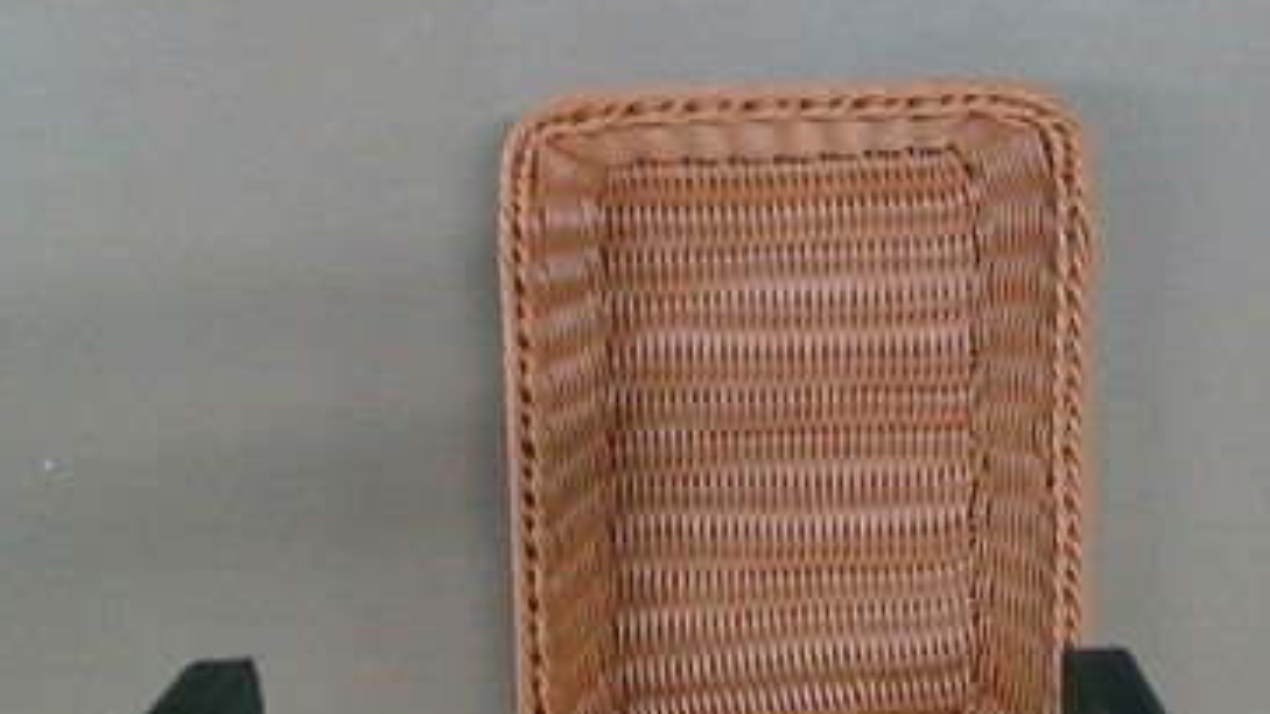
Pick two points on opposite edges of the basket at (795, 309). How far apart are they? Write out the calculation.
Physical span ~ 23.9 cm
Edge pixels: (516, 486), (1083, 467)
Apparent span = sqrt((1083 - 516)**2 + (486 - 467)**2) = 567 px
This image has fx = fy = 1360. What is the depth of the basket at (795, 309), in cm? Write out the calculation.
Depth = focal length * physical span / apparent span = 1360 * 23.9 / 567 = 57.3 cm
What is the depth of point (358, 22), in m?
0.61
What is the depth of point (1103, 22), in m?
0.61
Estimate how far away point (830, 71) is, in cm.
61.2
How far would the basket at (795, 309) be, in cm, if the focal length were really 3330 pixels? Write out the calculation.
Depth = focal length * physical span / apparent span = 3330 * 23.9 / 567 = 140.4 cm
